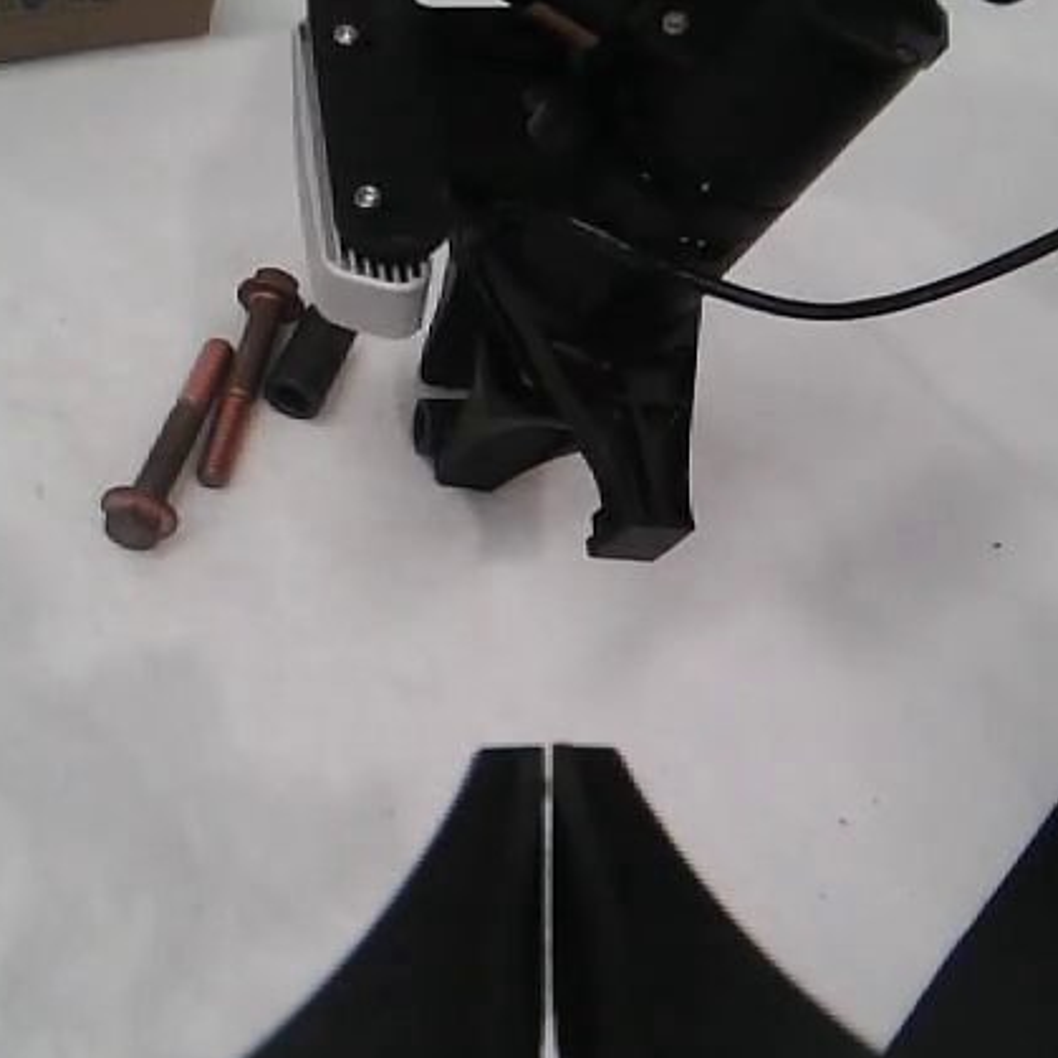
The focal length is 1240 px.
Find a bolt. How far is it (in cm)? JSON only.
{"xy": [271, 301], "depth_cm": 37.8}
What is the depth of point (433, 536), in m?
0.372
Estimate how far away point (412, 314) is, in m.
0.237
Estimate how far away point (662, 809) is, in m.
0.352
